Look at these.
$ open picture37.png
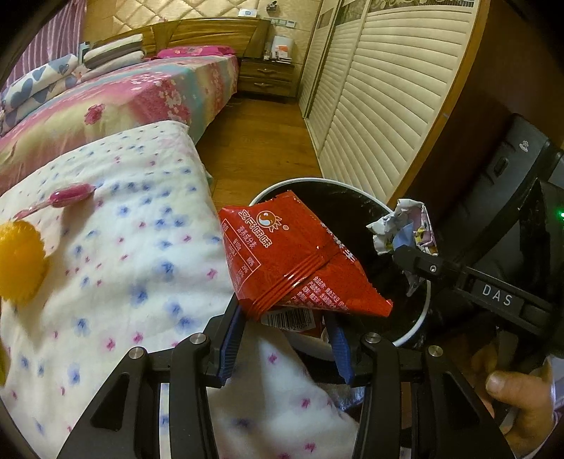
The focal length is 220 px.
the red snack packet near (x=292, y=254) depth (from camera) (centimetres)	8.9
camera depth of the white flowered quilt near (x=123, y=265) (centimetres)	11.7
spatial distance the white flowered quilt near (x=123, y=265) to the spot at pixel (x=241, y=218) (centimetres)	9.7
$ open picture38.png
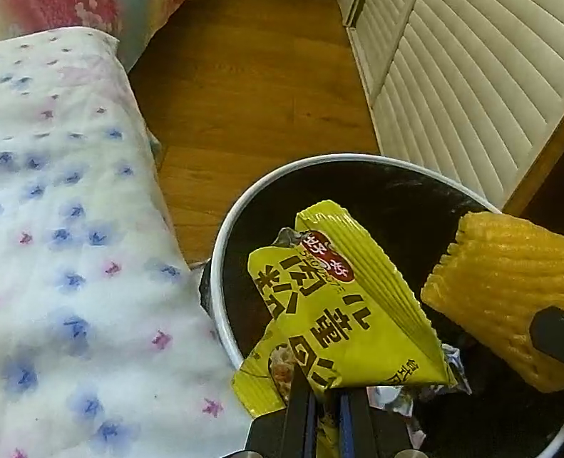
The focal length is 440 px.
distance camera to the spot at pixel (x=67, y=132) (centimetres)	19.9
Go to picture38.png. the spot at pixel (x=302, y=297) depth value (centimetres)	10.8
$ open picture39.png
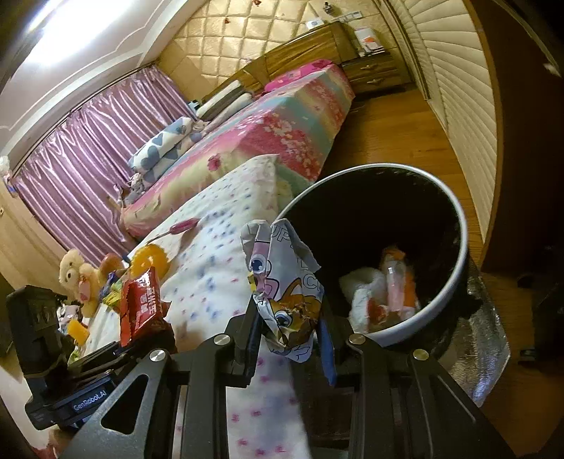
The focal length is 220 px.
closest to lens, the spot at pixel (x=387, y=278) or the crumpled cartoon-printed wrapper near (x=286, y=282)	crumpled cartoon-printed wrapper near (x=286, y=282)
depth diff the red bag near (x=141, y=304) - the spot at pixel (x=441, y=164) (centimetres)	-61.1
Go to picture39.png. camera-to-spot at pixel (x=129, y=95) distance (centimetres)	190.1
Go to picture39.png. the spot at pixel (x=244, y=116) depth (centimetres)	101.0
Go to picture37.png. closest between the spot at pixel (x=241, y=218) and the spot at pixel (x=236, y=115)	spot at pixel (x=241, y=218)
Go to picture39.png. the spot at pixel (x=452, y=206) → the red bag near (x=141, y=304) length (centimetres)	26.7
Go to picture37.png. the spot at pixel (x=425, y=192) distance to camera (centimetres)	42.2
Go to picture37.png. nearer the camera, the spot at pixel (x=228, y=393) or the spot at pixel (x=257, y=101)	spot at pixel (x=228, y=393)
